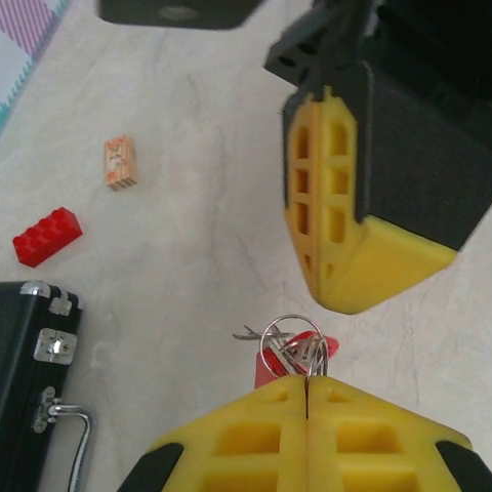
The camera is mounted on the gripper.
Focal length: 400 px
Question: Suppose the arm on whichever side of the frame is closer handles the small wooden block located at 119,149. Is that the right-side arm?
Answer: No.

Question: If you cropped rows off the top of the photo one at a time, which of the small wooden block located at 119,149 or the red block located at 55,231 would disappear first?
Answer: The small wooden block.

